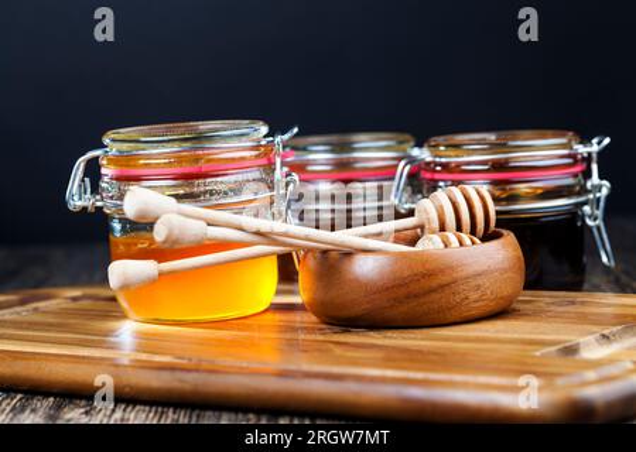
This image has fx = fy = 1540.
How far off is the glass jar of honey @ (199, 182) from the wooden honey dipper @ (426, 218)? 9.8 centimetres.
I want to know how far the wooden honey dipper @ (426, 218) is from the camera. 65.4 centimetres.
Are the camera and the wooden bowl @ (414, 283) separated by more than 30 centimetres? (yes/no) Yes.
i need the depth for the glass lid @ (184, 134) 65.6 centimetres.
